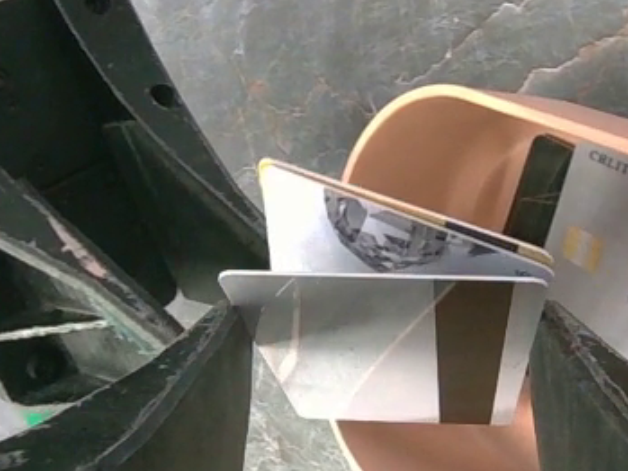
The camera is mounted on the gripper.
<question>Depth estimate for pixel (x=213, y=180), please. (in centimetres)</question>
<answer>Depth: 20.7 cm.</answer>
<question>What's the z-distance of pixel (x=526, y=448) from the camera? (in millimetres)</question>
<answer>200 mm.</answer>
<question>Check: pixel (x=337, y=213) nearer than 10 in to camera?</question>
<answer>Yes</answer>
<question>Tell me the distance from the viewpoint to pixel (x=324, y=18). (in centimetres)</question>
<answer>It's roughly 27.8 cm from the lens.</answer>
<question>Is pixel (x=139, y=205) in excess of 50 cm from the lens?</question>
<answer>No</answer>
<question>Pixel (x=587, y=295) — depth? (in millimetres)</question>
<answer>That's 178 mm.</answer>
